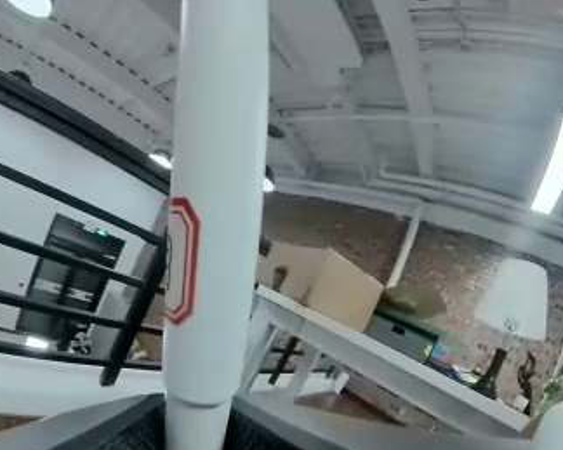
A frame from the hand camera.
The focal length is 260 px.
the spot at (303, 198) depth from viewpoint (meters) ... 4.6
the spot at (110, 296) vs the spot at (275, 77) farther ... spot at (110, 296)
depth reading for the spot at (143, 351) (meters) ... 4.4
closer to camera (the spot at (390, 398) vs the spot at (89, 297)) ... spot at (390, 398)
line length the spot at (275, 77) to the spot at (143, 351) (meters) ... 5.3
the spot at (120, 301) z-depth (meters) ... 5.4
